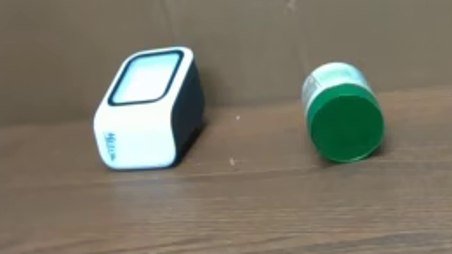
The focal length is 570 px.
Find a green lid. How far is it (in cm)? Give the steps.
Location: (343, 113)
Edges: (310, 135), (379, 111)
Size in pixels = sqrt((379 - 310)**2 + (135 - 111)**2) = 73 px
Actual size ~ 6.3 cm
Distance from the camera = focal length * actual size / size in pixels = 570 * 6.3 / 73 = 49.2 cm
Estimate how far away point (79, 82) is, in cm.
75.0
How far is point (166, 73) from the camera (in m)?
0.60
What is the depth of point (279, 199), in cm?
47.6
